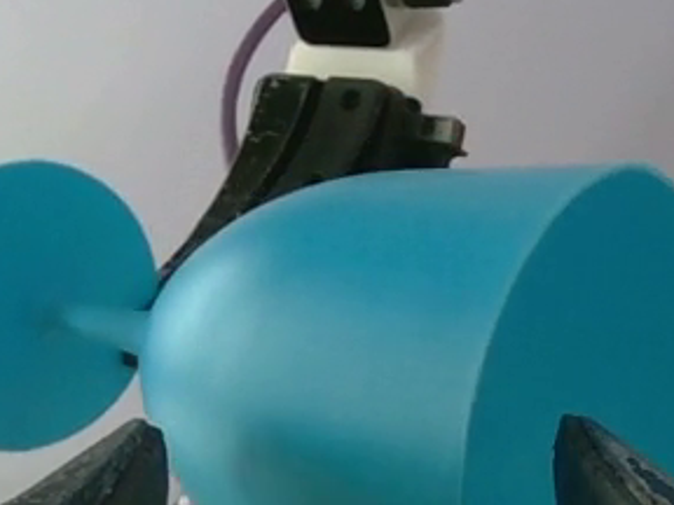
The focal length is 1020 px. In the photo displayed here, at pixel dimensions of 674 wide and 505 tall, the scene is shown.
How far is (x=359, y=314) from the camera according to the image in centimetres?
14.6

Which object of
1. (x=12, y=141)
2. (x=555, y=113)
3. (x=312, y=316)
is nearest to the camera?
(x=312, y=316)

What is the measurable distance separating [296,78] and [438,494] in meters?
0.243

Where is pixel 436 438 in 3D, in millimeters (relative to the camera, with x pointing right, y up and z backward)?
(13, -24, -129)

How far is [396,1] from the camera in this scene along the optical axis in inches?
13.78

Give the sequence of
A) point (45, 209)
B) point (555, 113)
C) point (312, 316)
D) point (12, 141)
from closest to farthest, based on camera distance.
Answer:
1. point (312, 316)
2. point (45, 209)
3. point (555, 113)
4. point (12, 141)

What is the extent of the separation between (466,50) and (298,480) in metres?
0.749

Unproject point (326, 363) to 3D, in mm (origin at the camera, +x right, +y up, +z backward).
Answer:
(-1, -16, -147)

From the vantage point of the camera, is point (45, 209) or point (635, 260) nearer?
point (635, 260)

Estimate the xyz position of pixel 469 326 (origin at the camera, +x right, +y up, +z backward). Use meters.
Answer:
(0.017, -0.010, -0.131)

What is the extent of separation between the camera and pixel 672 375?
170 millimetres

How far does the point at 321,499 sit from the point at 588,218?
57 millimetres

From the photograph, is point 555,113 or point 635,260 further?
point 555,113

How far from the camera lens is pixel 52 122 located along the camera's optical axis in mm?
923

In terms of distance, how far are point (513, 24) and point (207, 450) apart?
2.431 ft

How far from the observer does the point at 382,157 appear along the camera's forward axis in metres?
0.327

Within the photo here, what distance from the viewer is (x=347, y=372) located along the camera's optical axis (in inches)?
5.66

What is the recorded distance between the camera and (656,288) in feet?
0.538

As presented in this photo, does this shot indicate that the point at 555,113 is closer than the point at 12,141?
Yes

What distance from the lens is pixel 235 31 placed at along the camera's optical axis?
2.911 feet

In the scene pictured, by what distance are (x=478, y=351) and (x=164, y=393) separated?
0.228 feet

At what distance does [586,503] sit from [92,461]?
0.062 m

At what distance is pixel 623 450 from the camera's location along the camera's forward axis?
126 mm
